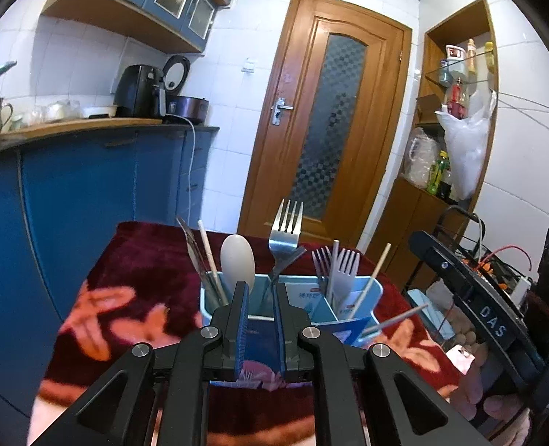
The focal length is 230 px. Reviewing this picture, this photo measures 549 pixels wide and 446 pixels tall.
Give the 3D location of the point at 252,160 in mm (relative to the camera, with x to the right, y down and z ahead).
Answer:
(-141, -404, 1413)

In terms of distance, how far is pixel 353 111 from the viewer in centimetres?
124.5

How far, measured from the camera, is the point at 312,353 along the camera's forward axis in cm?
7.1

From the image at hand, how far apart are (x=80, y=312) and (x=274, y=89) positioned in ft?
4.688

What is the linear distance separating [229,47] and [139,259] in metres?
1.479

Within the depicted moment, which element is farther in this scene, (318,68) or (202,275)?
(318,68)

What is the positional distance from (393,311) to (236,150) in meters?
1.330

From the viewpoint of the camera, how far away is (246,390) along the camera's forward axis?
18.5cm

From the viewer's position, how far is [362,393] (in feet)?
0.186

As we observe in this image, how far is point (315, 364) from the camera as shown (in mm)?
65

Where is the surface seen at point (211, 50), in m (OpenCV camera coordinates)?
(-0.407, -1.174, 1.156)

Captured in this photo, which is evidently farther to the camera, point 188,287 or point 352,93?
point 352,93

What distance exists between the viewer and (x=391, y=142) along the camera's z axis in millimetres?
1280

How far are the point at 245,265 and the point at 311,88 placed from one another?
4.485ft

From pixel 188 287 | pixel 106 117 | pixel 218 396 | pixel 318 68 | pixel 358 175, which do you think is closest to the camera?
pixel 218 396

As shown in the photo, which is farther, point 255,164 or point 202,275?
point 255,164

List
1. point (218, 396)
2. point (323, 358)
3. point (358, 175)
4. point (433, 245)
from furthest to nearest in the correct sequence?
point (358, 175) > point (218, 396) > point (433, 245) > point (323, 358)

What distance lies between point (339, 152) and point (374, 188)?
33.7 centimetres

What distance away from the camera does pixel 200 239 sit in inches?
17.05

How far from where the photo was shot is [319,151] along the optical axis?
1364 millimetres

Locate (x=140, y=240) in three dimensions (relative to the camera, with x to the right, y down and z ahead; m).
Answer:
(-0.251, 0.032, 0.371)

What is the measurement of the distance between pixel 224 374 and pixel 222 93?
1548 millimetres

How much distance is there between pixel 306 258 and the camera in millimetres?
472
